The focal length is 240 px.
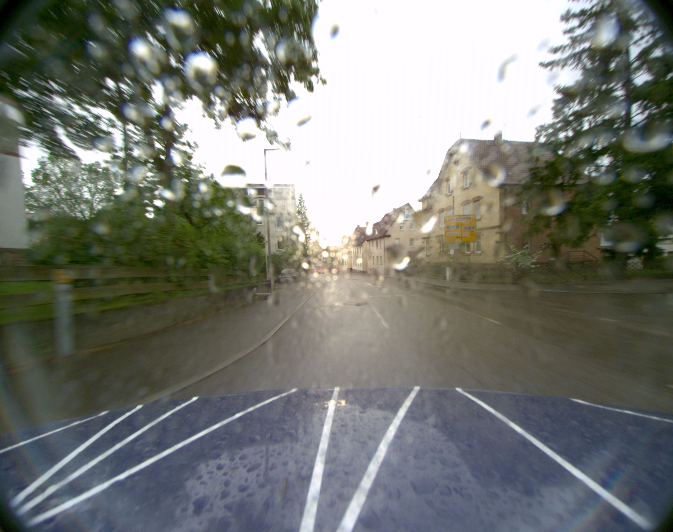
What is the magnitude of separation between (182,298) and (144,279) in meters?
1.30

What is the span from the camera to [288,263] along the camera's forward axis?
28.9 meters

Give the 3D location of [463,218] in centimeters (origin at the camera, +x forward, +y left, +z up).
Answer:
(1781, -944, 375)

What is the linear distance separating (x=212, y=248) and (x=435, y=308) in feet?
28.1

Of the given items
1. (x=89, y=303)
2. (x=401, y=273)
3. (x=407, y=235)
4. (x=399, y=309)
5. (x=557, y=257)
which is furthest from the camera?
(x=407, y=235)

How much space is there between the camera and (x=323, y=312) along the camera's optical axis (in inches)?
339

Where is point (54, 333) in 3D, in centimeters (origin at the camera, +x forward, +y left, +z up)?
(356, 427, -97)

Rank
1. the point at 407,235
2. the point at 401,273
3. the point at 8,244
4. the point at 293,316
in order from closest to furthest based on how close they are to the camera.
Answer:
1. the point at 293,316
2. the point at 8,244
3. the point at 401,273
4. the point at 407,235

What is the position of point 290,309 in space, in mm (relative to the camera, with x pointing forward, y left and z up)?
(9095, 1822, -1573)

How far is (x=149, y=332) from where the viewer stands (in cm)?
518

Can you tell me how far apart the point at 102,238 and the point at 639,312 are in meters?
14.1

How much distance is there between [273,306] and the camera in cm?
987

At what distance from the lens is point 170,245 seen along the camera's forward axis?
6.49 metres

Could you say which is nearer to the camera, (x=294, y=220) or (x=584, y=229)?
(x=584, y=229)

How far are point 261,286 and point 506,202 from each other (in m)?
19.1

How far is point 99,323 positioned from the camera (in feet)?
13.8

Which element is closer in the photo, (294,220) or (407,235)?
(294,220)

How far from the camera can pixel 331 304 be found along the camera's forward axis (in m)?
10.2

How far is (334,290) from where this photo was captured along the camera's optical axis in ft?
52.5

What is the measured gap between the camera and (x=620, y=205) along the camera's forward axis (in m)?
9.86

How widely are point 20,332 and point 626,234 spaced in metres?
21.3

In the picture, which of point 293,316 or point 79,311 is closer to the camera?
point 79,311

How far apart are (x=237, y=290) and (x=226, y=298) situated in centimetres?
144
